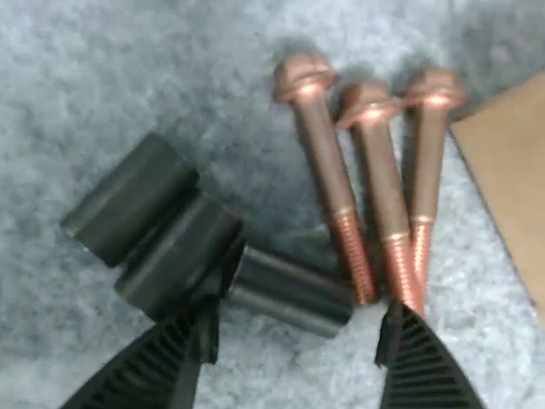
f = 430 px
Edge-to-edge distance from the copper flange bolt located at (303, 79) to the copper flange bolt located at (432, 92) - 1.2 centimeters
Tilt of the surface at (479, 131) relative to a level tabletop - 89 deg
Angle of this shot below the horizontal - 74 deg
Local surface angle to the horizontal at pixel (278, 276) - 5 deg
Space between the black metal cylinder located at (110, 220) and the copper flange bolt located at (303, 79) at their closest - 3.2 centimeters
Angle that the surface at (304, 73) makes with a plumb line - 78 deg
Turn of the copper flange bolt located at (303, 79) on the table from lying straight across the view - 67 deg
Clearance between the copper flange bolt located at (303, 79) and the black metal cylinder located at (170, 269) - 2.7 centimeters
